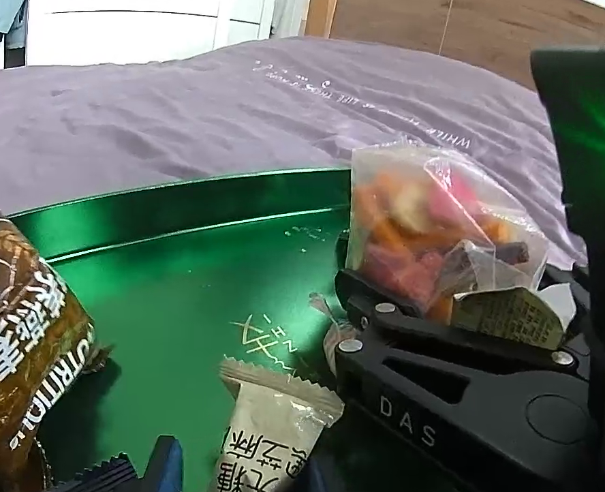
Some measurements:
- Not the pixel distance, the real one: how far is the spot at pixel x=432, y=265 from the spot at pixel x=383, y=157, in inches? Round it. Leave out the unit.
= 2
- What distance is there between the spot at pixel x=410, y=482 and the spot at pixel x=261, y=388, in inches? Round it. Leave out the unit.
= 3
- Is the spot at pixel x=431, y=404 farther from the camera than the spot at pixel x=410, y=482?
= No.
